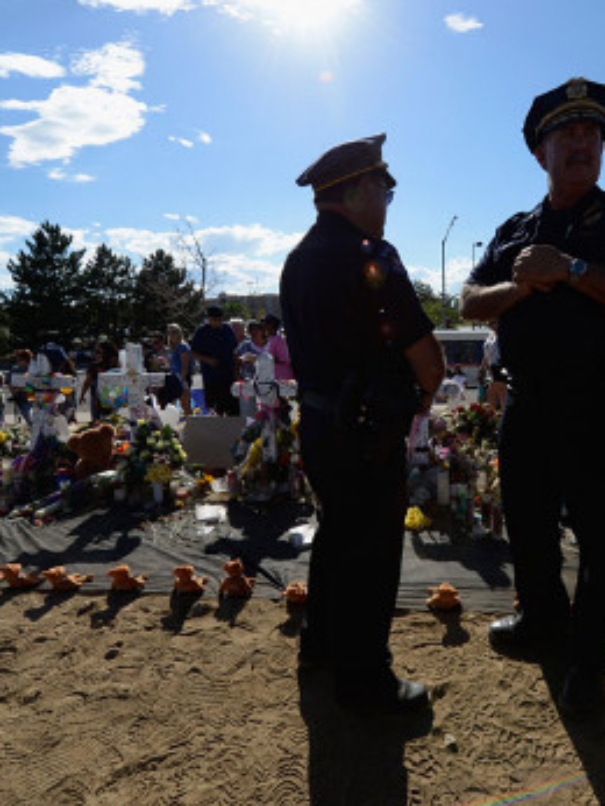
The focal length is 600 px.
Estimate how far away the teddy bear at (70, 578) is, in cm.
403.9
